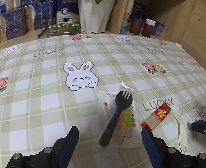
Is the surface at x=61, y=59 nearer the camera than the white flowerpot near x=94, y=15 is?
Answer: yes
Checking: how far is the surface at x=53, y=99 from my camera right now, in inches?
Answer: 7.7 in
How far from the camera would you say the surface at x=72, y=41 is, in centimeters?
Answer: 37.7 cm
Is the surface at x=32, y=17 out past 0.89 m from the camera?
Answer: no
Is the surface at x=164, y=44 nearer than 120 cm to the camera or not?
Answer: yes
